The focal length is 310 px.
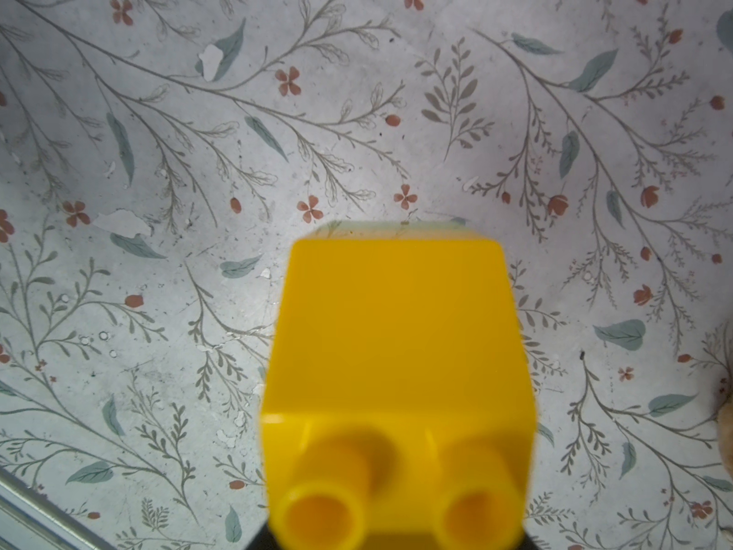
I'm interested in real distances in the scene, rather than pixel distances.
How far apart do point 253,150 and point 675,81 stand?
23.3cm

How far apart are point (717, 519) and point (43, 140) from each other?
49.4 cm

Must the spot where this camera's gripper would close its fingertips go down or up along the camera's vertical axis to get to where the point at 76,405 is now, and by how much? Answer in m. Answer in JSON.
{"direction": "down", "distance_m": 0.030}

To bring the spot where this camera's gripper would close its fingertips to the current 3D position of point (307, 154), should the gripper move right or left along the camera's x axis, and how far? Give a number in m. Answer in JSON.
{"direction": "left", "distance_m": 0.041}

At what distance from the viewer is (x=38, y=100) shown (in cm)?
17.8

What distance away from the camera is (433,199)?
17.3 cm

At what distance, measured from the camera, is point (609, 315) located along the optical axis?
180mm

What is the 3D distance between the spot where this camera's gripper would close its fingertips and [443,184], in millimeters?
128

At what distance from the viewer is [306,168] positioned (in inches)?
6.90

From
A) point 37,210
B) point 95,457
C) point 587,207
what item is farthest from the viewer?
point 95,457

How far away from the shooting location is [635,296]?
177mm

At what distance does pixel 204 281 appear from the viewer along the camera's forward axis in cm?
19.4

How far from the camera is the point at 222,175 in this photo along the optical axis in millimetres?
179

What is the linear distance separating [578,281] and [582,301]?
0.013 metres

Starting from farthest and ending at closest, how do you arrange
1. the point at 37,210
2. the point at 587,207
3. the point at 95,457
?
the point at 95,457 > the point at 37,210 > the point at 587,207

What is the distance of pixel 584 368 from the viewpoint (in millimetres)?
189

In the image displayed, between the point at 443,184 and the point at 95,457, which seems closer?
the point at 443,184

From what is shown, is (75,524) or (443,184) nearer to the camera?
(443,184)

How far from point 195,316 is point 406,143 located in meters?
0.159

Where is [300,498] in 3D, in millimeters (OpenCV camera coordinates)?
(-11, 35, 53)

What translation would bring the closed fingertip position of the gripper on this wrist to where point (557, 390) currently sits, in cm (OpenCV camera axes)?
(11.8, 2.2, 9.8)

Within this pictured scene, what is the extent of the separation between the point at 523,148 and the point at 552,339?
0.111m

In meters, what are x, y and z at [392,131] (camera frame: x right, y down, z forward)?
(0.015, -0.074, 0.167)

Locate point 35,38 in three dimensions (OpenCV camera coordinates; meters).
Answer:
(-0.170, -0.114, 0.171)

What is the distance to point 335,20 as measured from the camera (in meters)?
0.158

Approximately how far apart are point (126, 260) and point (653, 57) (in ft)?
1.030

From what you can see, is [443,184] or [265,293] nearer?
[443,184]
